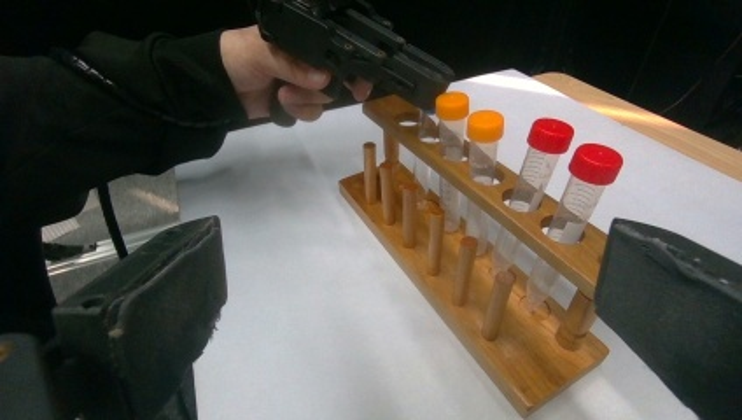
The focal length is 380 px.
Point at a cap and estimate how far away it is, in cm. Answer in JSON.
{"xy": [595, 161], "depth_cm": 17.3}
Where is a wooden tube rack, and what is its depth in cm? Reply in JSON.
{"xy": [541, 350], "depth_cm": 22.7}
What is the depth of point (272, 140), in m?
0.457
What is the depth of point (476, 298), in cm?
25.8
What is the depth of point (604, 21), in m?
1.272
